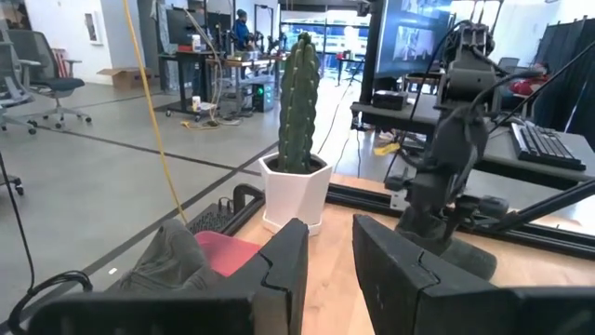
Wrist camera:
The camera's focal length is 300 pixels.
- In the actual world, the spot at pixel 270,130 is how far from the spot at pixel 85,219?
A) 8.7 ft B) 17.5 ft C) 12.4 ft
- A
- Estimate the true distance between the spot at pixel 549,139 and the spot at pixel 151,173.
A) 2.6 ft B) 4.9 ft C) 1.3 ft D) 9.6 ft
- D
- Could you estimate how far the spot at pixel 251,145 is from the camera?
A) 12.2 ft B) 8.0 ft
- A
- Next, the distance between the spot at pixel 120,40 and the spot at pixel 475,257.
A) 21.8 ft B) 73.9 ft C) 136.2 ft D) 40.1 ft
- A
- Can you tell how much farther the camera is from the spot at pixel 120,40 than from the spot at pixel 85,219?
A) 16.0 ft B) 11.1 ft
- B
- The spot at pixel 549,139 — depth?
A) 24.4 ft B) 3.4 ft C) 12.7 ft D) 6.6 ft
- B
